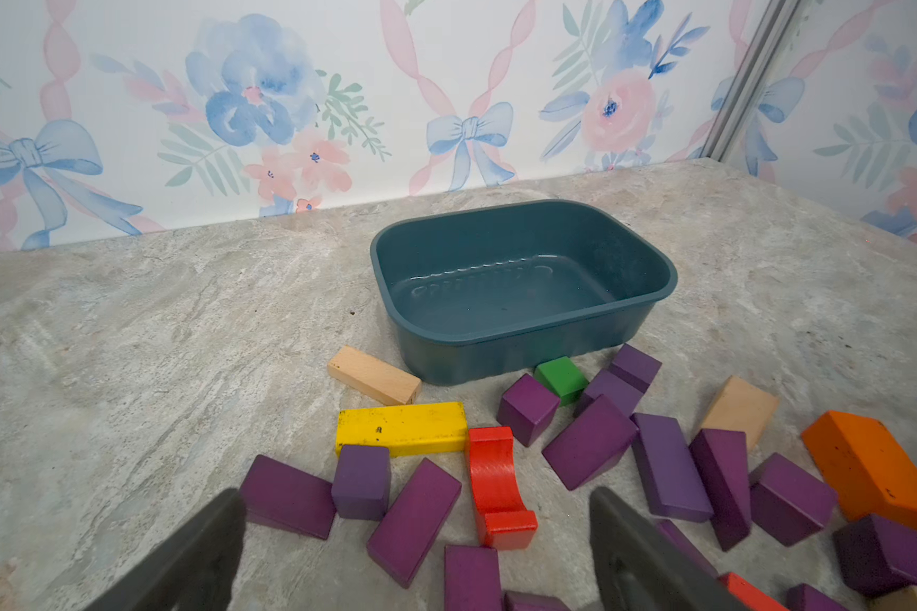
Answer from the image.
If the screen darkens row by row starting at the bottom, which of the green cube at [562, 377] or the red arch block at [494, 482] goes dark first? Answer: the red arch block
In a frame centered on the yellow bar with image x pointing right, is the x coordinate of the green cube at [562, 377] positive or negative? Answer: positive
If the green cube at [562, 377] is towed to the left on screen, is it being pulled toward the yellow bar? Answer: yes
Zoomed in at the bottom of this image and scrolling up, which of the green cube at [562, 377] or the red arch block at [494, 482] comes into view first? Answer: the red arch block
